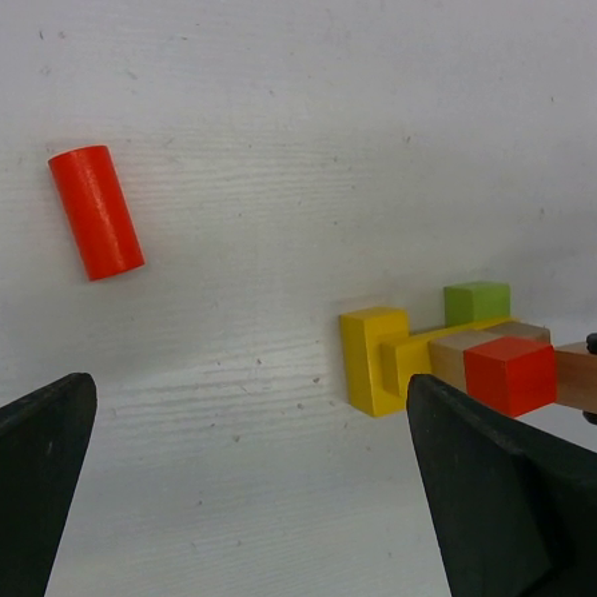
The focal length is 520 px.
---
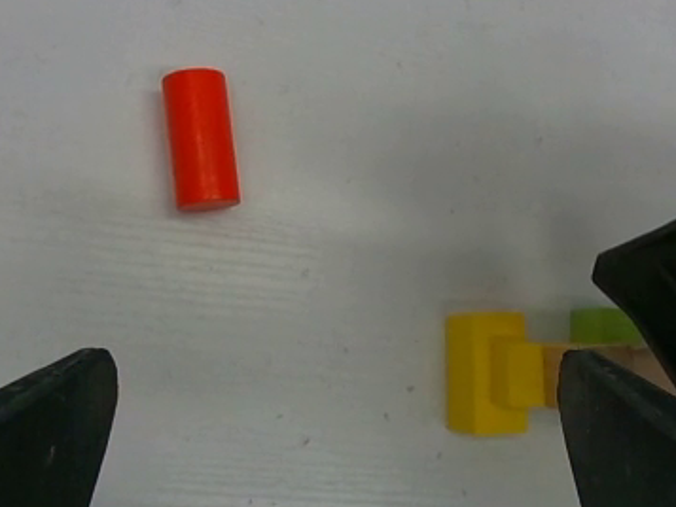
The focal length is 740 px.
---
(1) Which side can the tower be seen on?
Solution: Right
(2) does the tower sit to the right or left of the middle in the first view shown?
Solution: Right
